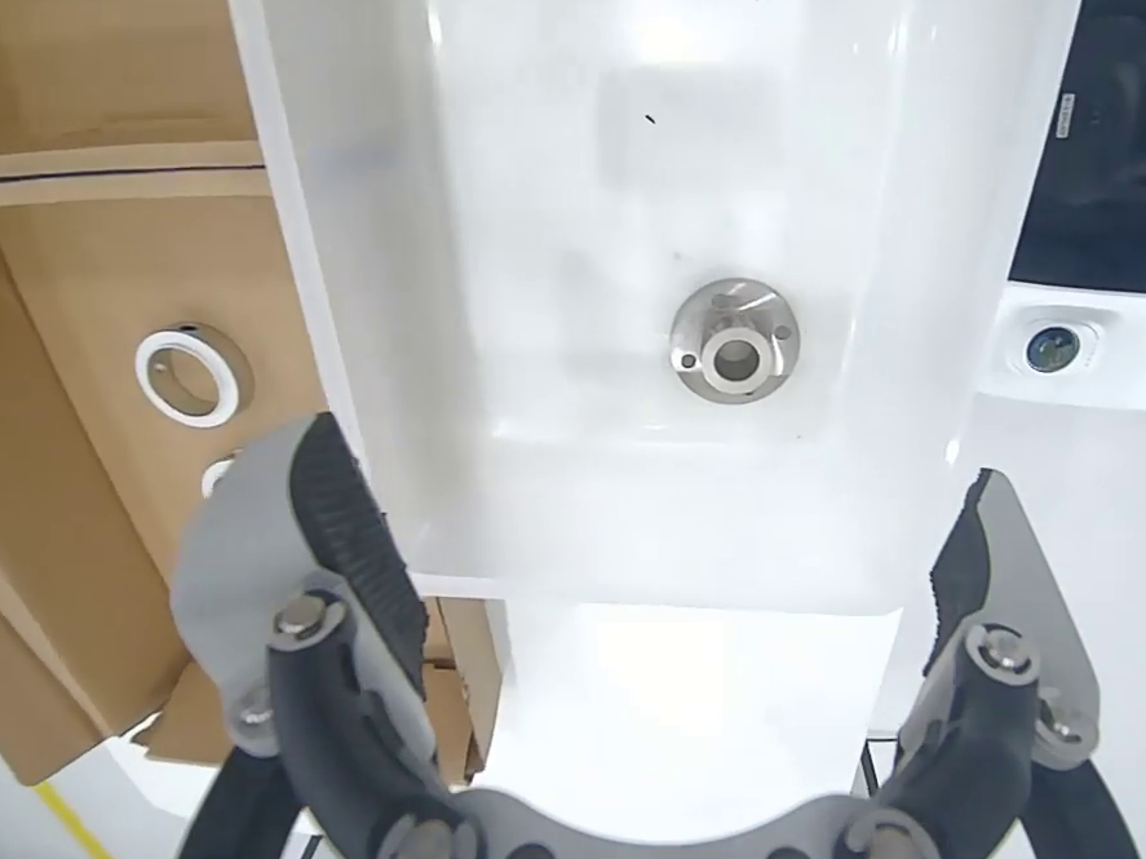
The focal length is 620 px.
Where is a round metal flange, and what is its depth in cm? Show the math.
Position in the image: (735, 339)
Edges: (671, 341), (799, 341)
Apparent size = 799 − 671 = 128 px
Real size ≈ 5.5 cm
Depth = focal length × real size / apparent size = 620 × 5.5 / 128 = 26.6 cm
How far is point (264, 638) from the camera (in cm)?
7.8
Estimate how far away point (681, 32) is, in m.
0.217
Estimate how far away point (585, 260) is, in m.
0.259
